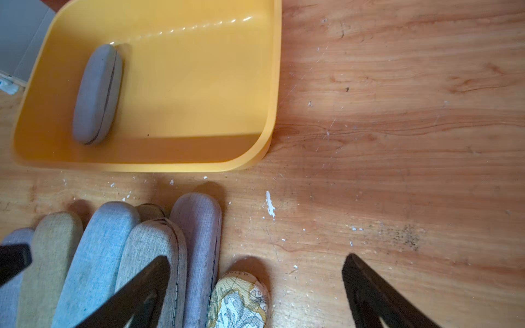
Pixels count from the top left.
Operator: If this photo were cut into a left photo and a right photo, which one, left or right, would the single grey case @ [98, 93] mostly be missing from?
Robot: right
Operator: Which way should the gripper drift, left or right, to bump into the single grey case @ [98, 93]?
Robot: left
